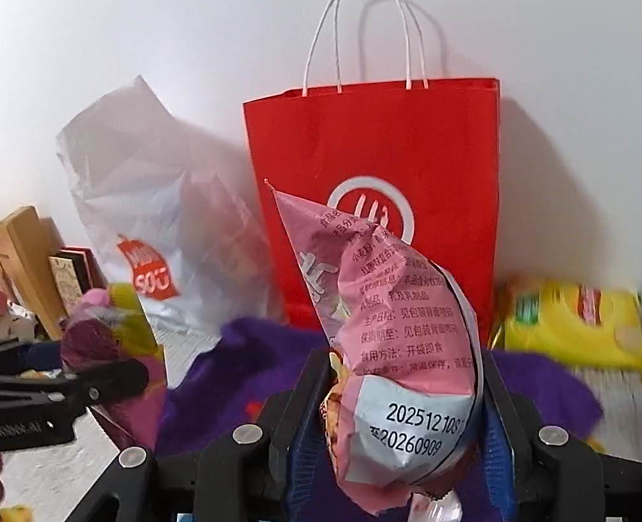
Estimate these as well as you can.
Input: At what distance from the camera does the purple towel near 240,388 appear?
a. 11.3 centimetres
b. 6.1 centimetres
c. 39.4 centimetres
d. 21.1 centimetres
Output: c.
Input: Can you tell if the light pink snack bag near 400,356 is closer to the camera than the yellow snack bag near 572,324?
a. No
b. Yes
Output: b.
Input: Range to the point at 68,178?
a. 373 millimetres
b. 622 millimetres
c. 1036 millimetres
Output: a.
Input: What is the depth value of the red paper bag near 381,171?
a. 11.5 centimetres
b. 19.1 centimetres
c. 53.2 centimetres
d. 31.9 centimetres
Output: d.
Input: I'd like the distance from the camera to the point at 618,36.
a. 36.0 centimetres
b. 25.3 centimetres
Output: b.
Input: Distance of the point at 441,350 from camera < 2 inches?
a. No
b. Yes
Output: a.
